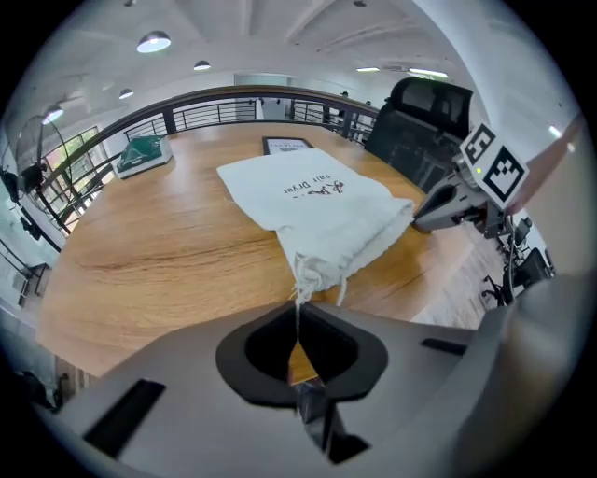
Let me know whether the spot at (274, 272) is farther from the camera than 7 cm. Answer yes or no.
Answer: yes
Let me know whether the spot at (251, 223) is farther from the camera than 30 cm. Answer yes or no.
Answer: no
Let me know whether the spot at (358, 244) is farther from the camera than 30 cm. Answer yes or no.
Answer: no
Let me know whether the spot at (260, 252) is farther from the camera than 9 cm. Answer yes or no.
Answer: yes
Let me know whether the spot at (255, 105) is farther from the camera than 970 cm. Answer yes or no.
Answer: no
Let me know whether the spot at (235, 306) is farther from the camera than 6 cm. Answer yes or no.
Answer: yes
